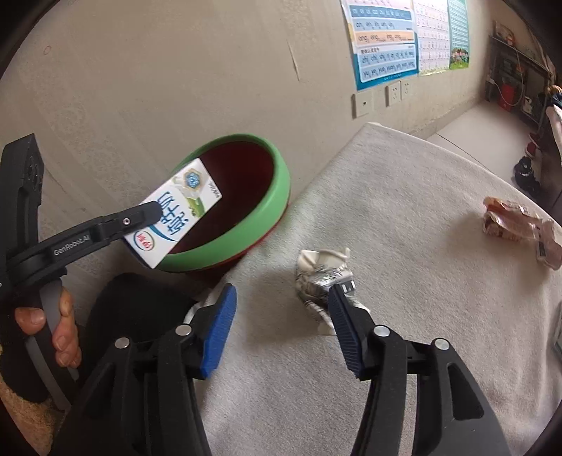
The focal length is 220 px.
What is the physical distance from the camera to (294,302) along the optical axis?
0.196 metres

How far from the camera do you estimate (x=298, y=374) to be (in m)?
0.159

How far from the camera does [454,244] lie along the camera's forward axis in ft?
0.574

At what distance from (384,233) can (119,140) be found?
478mm

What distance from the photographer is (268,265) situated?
216 millimetres

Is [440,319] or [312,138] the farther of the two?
[312,138]

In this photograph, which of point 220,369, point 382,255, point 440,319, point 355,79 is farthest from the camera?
point 355,79

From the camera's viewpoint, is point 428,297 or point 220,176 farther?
point 220,176

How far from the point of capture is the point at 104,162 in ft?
1.019

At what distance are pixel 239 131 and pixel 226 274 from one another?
0.358 meters

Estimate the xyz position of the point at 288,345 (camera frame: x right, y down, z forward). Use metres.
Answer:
(0.006, 0.097, 0.175)

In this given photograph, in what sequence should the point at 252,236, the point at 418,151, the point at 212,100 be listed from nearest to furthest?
the point at 252,236
the point at 418,151
the point at 212,100

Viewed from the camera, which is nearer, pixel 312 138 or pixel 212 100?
pixel 212 100

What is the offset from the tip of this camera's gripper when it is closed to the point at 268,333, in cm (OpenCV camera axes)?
(-1.4, 5.3, 5.5)

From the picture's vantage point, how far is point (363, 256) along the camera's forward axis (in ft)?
0.657

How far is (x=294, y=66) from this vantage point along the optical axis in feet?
1.252

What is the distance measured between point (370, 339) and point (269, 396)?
140 millimetres

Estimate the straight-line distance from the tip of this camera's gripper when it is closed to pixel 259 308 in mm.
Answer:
79

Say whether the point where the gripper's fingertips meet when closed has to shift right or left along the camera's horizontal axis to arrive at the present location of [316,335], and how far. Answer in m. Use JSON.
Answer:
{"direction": "right", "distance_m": 0.029}

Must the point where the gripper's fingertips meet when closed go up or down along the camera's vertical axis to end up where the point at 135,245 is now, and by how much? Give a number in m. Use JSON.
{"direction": "up", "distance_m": 0.029}

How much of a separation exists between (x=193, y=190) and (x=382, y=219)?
0.645 ft

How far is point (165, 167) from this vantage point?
1.334ft

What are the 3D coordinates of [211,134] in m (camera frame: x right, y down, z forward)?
(-0.153, -0.224, 0.415)

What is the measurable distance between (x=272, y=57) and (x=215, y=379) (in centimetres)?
55.5

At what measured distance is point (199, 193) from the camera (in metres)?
0.197

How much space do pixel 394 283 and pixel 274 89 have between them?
460 millimetres

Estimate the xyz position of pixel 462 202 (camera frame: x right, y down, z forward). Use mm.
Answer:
(223, -43, 194)
